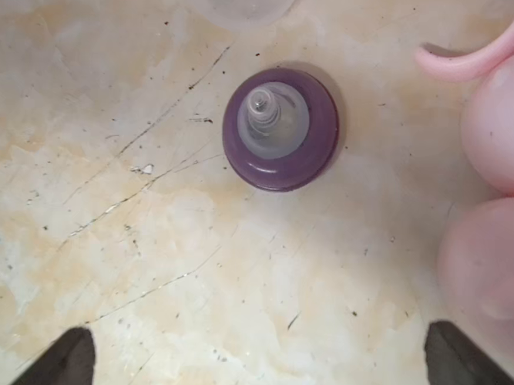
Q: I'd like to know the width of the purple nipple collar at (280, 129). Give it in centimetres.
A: 6.4 cm.
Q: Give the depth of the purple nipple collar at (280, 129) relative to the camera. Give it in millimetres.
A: 208 mm.
